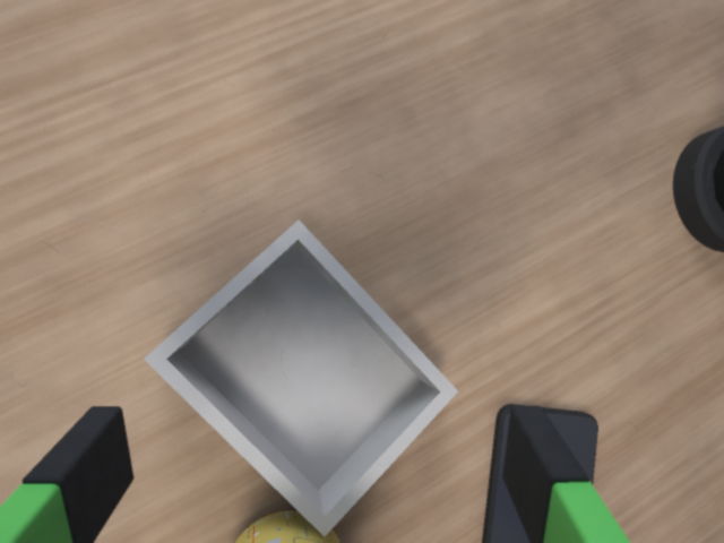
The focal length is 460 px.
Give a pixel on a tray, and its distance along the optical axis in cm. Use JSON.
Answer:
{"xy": [304, 377], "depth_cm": 26.2}

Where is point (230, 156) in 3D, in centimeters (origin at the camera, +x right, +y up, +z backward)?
(-7.6, 6.6, -26.3)

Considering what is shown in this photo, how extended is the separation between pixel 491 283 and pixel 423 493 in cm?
13.5

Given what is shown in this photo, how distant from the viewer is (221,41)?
26.5 cm

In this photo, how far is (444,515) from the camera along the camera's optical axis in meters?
0.28

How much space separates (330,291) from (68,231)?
0.473 feet

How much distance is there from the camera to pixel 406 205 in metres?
0.28

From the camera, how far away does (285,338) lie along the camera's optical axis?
0.26 metres

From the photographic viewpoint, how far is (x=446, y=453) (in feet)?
0.92

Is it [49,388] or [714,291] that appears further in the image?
[714,291]

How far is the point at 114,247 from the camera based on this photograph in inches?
9.78

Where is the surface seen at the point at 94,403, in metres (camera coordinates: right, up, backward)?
(-0.142, -0.070, -0.242)

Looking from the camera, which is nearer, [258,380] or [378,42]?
[258,380]

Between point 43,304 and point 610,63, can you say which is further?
point 610,63

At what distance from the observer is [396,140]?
0.28 meters

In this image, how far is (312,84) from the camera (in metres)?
0.28

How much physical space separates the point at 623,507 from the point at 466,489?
0.11 m
